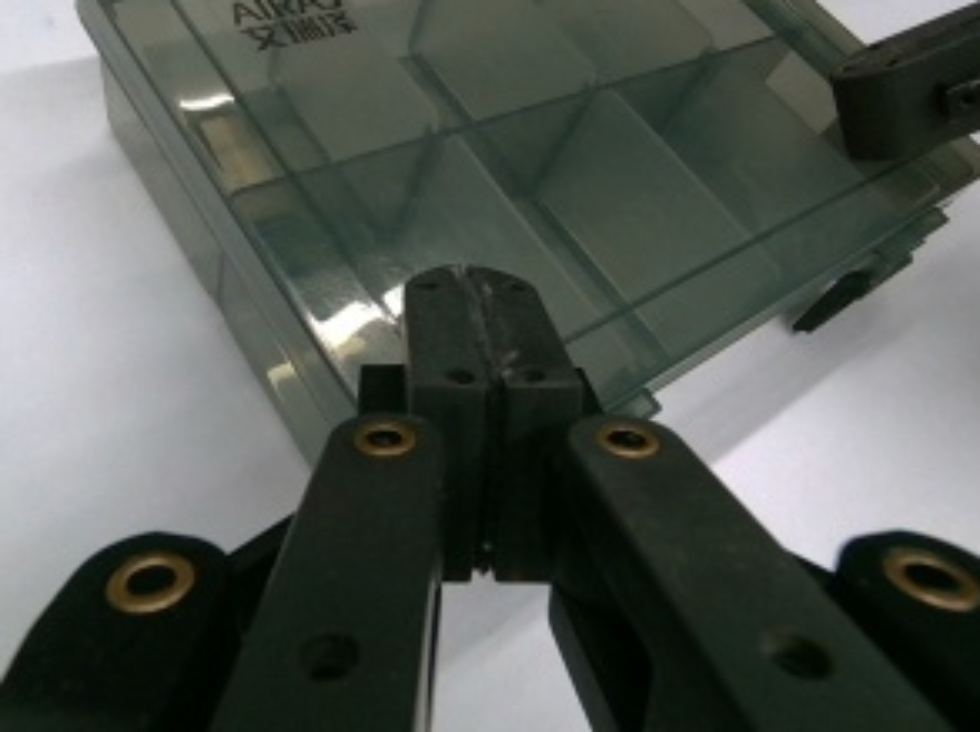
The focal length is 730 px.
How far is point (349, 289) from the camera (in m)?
0.123
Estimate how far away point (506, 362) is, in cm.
8.7
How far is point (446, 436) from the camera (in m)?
0.083
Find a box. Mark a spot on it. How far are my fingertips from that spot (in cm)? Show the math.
Where the fingertips would meet: at (480, 372), depth: about 11.2 cm
Box: at (510, 132), depth: about 16.6 cm
Ahead = object depth - fingertip depth = 16.6 - 11.2 = 5.4 cm
Right of the fingertips: about 1.2 cm
Down from the fingertips: about -5.2 cm
Total distance = sqrt(ahead^2 + right^2 + down^2) = sqrt(5.4^2 + 1.2^2 + (-5.2)^2) = 7.6 cm
